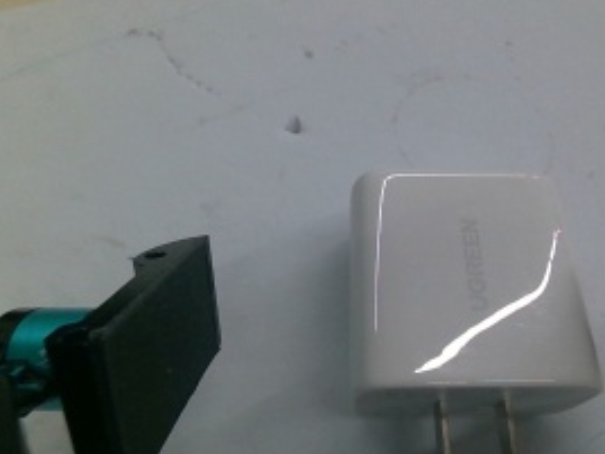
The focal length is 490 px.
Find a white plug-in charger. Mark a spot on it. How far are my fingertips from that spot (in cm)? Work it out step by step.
Where the fingertips would meet: at (416, 290), depth ≈ 11.4 cm
White plug-in charger: at (468, 292), depth ≈ 9.5 cm
Forward = object depth − fingertip depth = 9.5 − 11.4 = -1.9 cm
Right of the fingertips ≈ 0.8 cm
Down from the fingertips ≈ -0.1 cm
Distance = √(forward² + right² + down²) = √((-1.9)² + 0.8² + (-0.1)²) = 2.1 cm
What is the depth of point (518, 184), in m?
0.108
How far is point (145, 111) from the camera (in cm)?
14.7
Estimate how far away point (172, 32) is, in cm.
16.5
